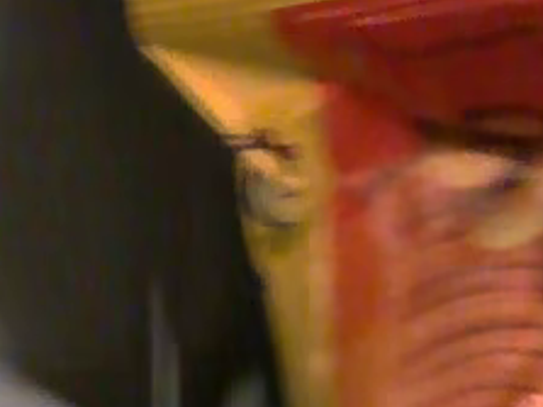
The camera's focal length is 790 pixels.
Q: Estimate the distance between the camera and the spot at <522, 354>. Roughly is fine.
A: 4 inches
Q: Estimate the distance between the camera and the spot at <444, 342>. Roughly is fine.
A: 4 inches
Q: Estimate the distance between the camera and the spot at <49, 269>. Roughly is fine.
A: 4 inches
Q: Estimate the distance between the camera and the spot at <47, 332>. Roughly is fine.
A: 4 inches
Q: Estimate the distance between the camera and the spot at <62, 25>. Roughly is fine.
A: 3 inches
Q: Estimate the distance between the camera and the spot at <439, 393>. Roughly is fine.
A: 4 inches
